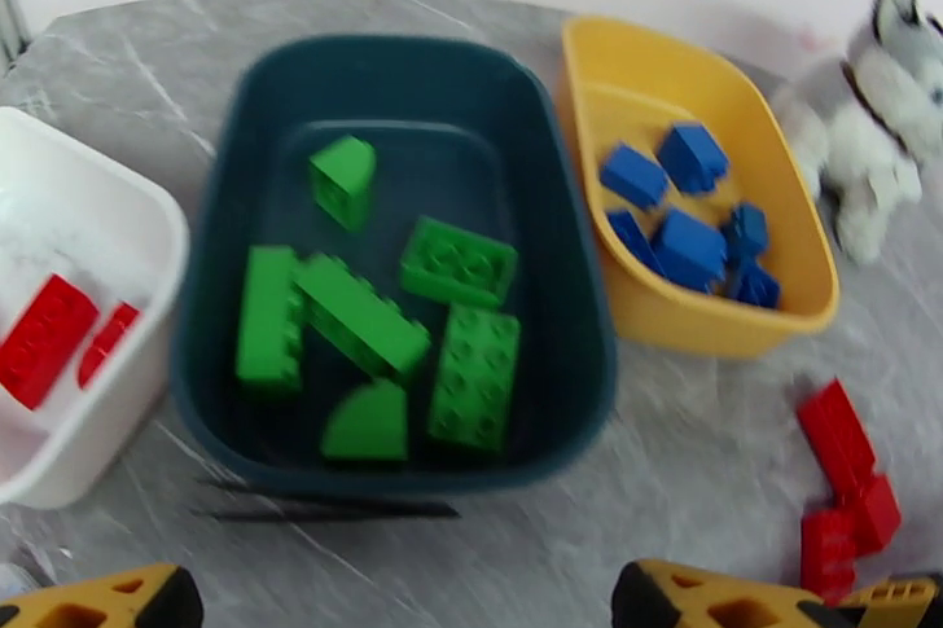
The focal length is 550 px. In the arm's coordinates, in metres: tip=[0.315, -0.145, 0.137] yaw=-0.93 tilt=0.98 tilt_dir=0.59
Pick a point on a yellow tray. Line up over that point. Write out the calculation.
Yellow tray: pixel (736, 311)
Where the gripper would land: (387, 598)
Offset right in the image ≈ 0.148 m
Offset up in the image ≈ 0.107 m
Image right, in the arm's axes = (cos(yaw), sin(yaw)) = (cos(-0.93), sin(-0.93)) = (0.598, -0.802)
Image up, in the arm's axes = (-sin(yaw), cos(yaw)) = (0.802, 0.598)
Move = offset right × image right + offset up × image up = 0.148 × (0.598, -0.802) + 0.107 × (0.802, 0.598) = (0.174, -0.055) m
Target = tip + move = (0.315, -0.145) + (0.174, -0.055) = (0.489, -0.200) m
Length of the move = √(0.174² + (-0.055)²) = 0.182 m
Lined up before moving (within 0.02 m)? 0.182 ≥ 0.02, so no
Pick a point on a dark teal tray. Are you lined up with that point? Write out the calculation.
Dark teal tray: pixel (555, 233)
Where the gripper would land: (387, 598)
Offset right in the image ≈ 0.072 m
Offset up in the image ≈ 0.156 m
Image right, in the arm's axes = (cos(yaw), sin(yaw)) = (cos(-0.93), sin(-0.93)) = (0.598, -0.802)
Image up, in the arm's axes = (-sin(yaw), cos(yaw)) = (0.802, 0.598)
Move = offset right × image right + offset up × image up = 0.072 × (0.598, -0.802) + 0.156 × (0.802, 0.598) = (0.168, 0.036) m
Target = tip + move = (0.315, -0.145) + (0.168, 0.036) = (0.483, -0.109) m
Length of the move = √(0.168² + 0.036²) = 0.172 m
Lined up (within 0.02 m)? 0.172 ≥ 0.02, so no
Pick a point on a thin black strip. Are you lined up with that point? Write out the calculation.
Thin black strip: pixel (393, 510)
Where the gripper would land: (387, 598)
Offset right in the image ≈ 0.002 m
Offset up in the image ≈ 0.038 m
Image right, in the arm's axes = (cos(yaw), sin(yaw)) = (cos(-0.93), sin(-0.93)) = (0.598, -0.802)
Image up, in the arm's axes = (-sin(yaw), cos(yaw)) = (0.802, 0.598)
Move = offset right × image right + offset up × image up = 0.002 × (0.598, -0.802) + 0.038 × (0.802, 0.598) = (0.032, 0.021) m
Target = tip + move = (0.315, -0.145) + (0.032, 0.021) = (0.347, -0.124) m
Length of the move = √(0.032² + 0.021²) = 0.038 m
Lined up (within 0.02 m)? 0.038 ≥ 0.02, so no
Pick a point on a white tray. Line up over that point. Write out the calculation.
White tray: pixel (153, 233)
Where the gripper would land: (387, 598)
Offset right in the image ≈ -0.117 m
Offset up in the image ≈ 0.152 m
Image right, in the arm's axes = (cos(yaw), sin(yaw)) = (cos(-0.93), sin(-0.93)) = (0.598, -0.802)
Image up, in the arm's axes = (-sin(yaw), cos(yaw)) = (0.802, 0.598)
Move = offset right × image right + offset up × image up = -0.117 × (0.598, -0.802) + 0.152 × (0.802, 0.598) = (0.052, 0.185) m
Target = tip + move = (0.315, -0.145) + (0.052, 0.185) = (0.367, 0.040) m
Length of the move = √(0.052² + 0.185²) = 0.192 m
Lined up before moving (within 0.02 m)? 0.192 ≥ 0.02, so no
